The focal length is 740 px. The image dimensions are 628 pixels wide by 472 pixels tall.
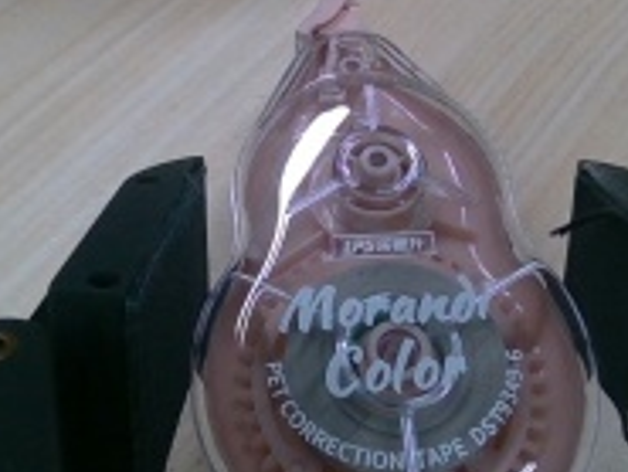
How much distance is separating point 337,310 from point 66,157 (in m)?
0.088

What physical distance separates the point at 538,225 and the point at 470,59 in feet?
0.155

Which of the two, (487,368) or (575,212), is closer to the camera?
(487,368)

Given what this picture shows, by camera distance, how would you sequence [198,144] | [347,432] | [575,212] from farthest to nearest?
[198,144]
[575,212]
[347,432]

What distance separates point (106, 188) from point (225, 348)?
7.0 cm

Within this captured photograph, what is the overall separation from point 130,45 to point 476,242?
10.3 cm

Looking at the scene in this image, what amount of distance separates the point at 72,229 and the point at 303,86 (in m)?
0.061

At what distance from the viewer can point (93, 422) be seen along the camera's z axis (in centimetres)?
7.4

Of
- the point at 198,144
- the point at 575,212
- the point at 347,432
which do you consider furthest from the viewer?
the point at 198,144

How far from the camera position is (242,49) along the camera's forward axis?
0.515ft

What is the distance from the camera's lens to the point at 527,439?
7.7cm

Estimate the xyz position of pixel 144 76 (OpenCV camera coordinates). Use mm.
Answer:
(-36, -34, 154)

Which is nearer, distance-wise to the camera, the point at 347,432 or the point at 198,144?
the point at 347,432

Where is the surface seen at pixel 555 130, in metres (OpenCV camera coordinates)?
(0.048, -0.021, 0.146)

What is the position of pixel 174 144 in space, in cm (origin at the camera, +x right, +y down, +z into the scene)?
(-2.8, -1.8, 14.6)

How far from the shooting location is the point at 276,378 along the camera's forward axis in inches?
3.01

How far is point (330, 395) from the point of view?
0.245 ft

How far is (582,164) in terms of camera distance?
0.099 metres

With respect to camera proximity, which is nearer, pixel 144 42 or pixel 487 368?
pixel 487 368

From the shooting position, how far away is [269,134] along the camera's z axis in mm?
97

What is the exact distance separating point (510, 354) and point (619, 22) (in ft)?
0.366

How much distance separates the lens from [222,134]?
0.147 metres

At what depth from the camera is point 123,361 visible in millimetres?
72
